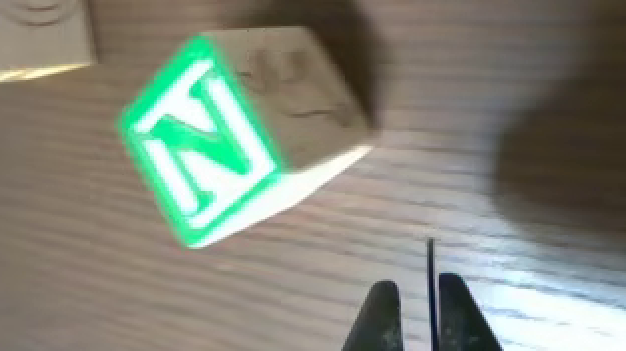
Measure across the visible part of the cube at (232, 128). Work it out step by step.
Actual size ≈ 4.1 cm
Edges: (146, 178), (336, 69)
Size in pixels = √((336 - 146)² + (178 - 69)²) = 219 px
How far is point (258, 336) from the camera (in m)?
0.151
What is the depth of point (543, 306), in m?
0.118
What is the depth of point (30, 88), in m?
0.178
